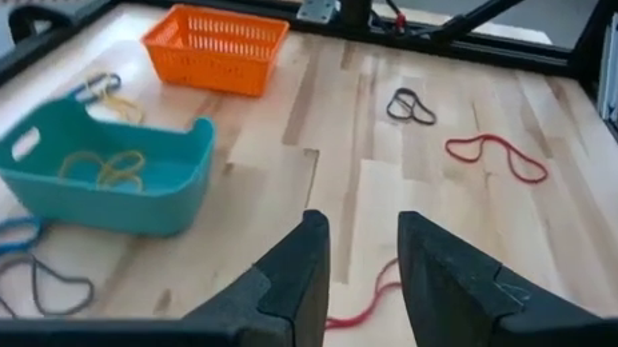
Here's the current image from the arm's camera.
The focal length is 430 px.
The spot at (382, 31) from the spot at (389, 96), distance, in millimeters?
158 mm.
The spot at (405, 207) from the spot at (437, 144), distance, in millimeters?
114 mm.
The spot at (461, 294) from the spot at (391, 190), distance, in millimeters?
356 mm.
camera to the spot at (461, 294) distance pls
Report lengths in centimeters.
6.8 cm.
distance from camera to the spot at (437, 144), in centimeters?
48.1 cm.
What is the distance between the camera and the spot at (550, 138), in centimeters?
51.5 cm.
